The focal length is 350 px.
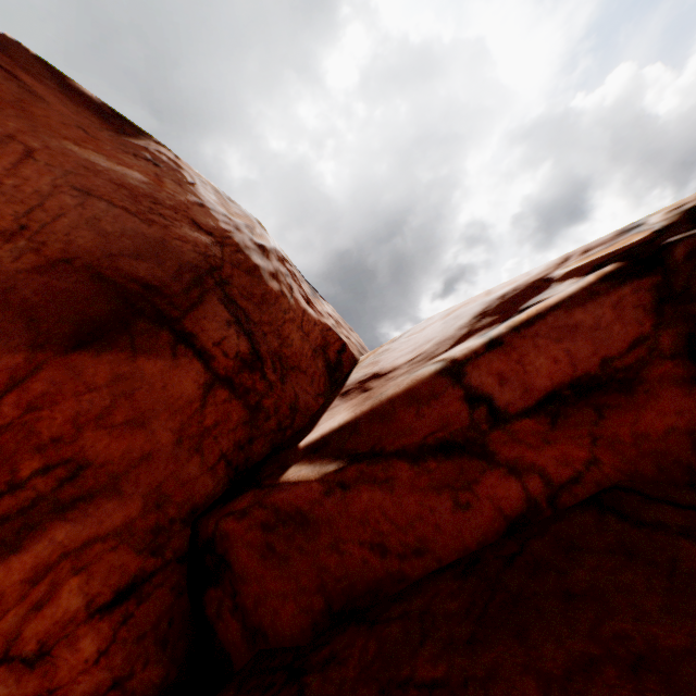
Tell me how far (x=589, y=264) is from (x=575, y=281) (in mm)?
512

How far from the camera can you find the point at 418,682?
2.75 meters

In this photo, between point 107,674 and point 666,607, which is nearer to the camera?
point 666,607

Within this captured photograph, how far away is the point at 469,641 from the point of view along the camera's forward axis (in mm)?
2850

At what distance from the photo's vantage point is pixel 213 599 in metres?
4.43

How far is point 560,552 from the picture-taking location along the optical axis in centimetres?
316

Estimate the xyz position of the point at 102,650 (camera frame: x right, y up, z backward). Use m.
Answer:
(-2.66, -3.28, -3.77)

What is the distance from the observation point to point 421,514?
399 centimetres

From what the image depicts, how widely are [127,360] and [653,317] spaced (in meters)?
6.53

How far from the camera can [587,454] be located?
150 inches

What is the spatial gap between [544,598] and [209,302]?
5.35m

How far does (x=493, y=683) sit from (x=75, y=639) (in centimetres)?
410

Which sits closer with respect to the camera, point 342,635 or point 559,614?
point 559,614

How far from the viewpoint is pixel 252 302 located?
6336mm

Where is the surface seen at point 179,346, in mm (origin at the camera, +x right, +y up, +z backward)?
(-2393, 23, -4957)

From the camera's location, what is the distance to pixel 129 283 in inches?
188

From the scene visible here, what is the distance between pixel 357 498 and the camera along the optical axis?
4.19 metres

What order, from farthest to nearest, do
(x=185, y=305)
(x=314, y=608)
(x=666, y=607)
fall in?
(x=185, y=305)
(x=314, y=608)
(x=666, y=607)

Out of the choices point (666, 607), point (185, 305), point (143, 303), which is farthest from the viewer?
point (185, 305)

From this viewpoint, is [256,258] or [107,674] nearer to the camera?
[107,674]

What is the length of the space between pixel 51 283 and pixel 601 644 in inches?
254

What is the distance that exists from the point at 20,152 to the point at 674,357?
29.8 ft

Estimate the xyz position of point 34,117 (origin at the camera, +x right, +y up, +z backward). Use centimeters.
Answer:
(-527, 386, -584)
